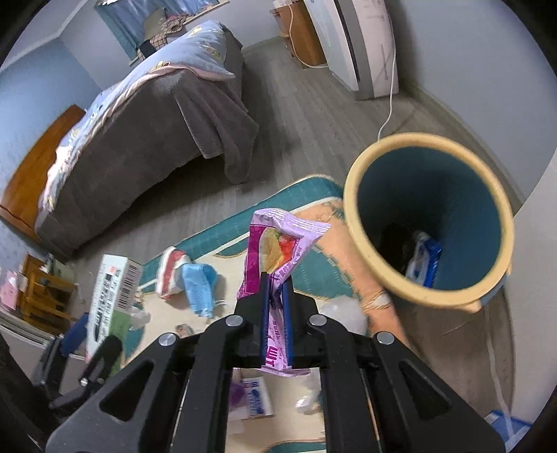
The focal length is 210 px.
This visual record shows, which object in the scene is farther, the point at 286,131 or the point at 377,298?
the point at 286,131

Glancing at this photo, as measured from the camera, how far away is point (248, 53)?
6.721 feet

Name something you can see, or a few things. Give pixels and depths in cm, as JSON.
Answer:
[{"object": "red-and-white pouch", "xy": [172, 270], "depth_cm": 31.7}, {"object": "bin", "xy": [352, 195], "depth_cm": 25.2}, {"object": "wrapper", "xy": [275, 251], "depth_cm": 12.5}, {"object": "blue-and-white packet", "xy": [426, 258], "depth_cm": 38.5}]

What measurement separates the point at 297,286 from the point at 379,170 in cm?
21.1

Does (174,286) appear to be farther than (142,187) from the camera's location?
No

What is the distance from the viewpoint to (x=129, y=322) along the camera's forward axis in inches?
5.12

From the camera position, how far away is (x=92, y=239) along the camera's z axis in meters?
1.14

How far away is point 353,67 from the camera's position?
64.3 centimetres

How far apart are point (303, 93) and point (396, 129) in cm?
56.4

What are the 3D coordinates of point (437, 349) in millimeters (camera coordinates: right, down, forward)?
(350, 262, 305)

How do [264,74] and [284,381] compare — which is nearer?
[284,381]

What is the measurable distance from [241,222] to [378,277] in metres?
0.22

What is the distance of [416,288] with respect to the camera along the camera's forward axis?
0.18m

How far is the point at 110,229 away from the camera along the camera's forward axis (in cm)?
106.4

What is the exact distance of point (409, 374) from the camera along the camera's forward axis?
0.04 m

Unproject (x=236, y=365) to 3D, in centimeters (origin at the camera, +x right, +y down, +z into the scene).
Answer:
(-1.4, 4.7, 6.2)

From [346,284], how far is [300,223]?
0.520ft

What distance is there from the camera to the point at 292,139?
784 millimetres
